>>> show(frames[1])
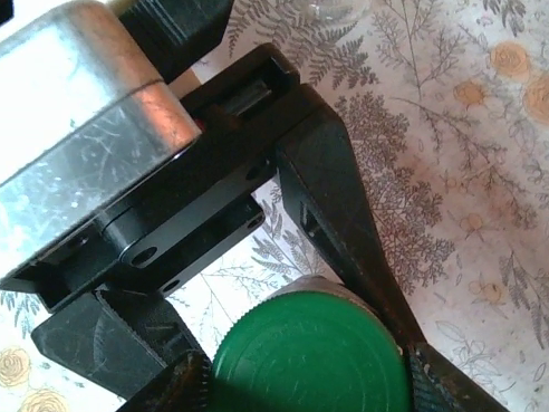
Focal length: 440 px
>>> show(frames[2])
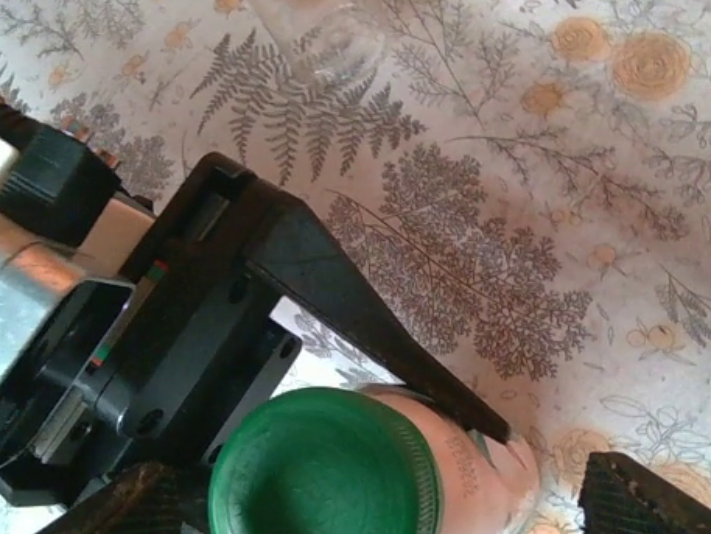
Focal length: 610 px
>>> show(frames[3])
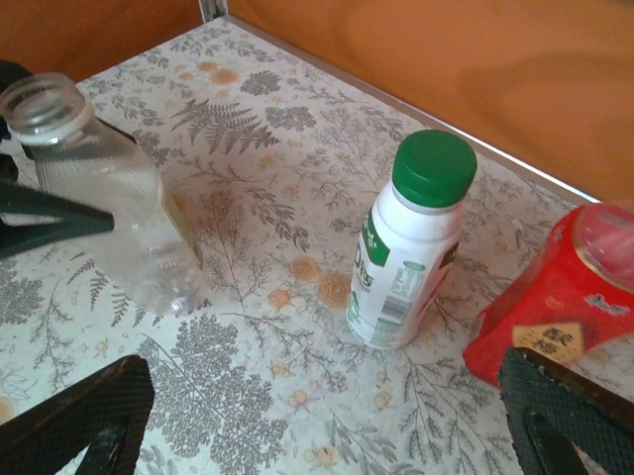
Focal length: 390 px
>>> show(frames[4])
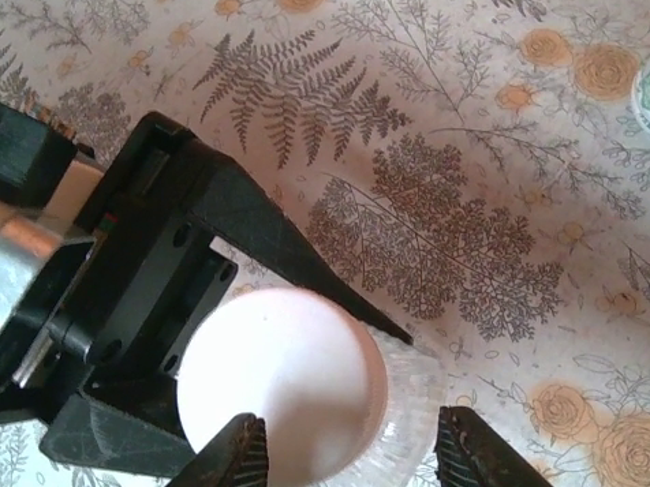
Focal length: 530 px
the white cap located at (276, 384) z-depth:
10.1 cm
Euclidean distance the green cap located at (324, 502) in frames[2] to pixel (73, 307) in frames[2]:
5.4 cm
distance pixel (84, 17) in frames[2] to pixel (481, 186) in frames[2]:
31.9 cm
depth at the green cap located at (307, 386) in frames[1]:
8.5 cm
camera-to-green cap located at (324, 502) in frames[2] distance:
10.3 cm
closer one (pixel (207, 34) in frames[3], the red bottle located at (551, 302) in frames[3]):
the red bottle located at (551, 302) in frames[3]
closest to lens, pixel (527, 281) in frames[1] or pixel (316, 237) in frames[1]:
pixel (316, 237) in frames[1]
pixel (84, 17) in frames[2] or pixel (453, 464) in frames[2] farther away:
pixel (84, 17) in frames[2]
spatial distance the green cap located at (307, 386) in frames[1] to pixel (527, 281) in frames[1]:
24.1 cm
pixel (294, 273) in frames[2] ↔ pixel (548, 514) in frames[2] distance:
19.7 cm
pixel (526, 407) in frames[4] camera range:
27.3 cm
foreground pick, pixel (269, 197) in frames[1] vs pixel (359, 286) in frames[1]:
pixel (359, 286) in frames[1]
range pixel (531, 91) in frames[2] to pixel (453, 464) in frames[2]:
25.5 cm
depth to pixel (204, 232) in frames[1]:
15.9 cm
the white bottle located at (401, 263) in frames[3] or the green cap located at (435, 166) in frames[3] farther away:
the white bottle
